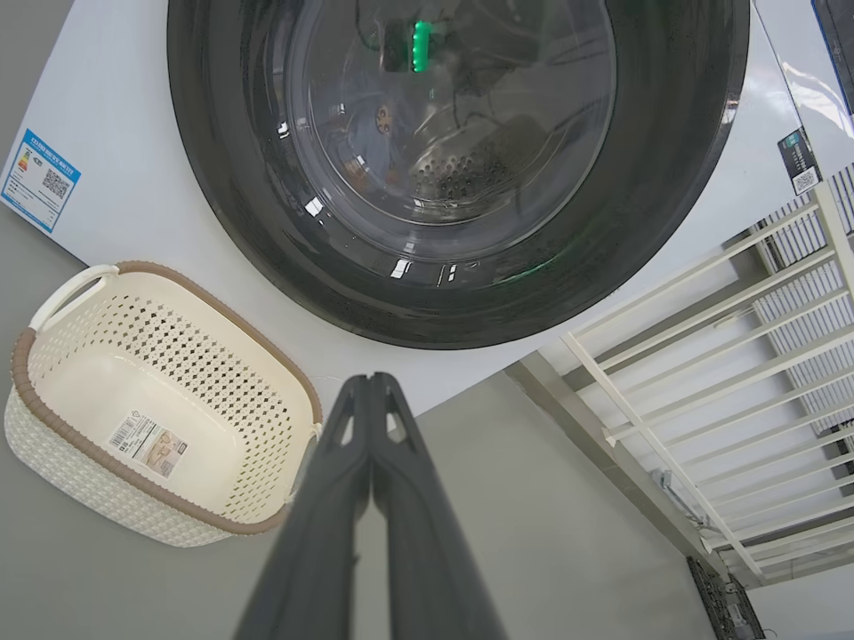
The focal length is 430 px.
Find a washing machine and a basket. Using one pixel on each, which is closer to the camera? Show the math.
Washing machine: at (511, 210), depth ≈ 42.8 cm
Basket: at (164, 410), depth ≈ 51.0 cm
Comparison: 42.8 < 51.0
Answer: washing machine
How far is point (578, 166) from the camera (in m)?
0.387
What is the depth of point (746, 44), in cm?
29.2
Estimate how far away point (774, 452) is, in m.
1.747
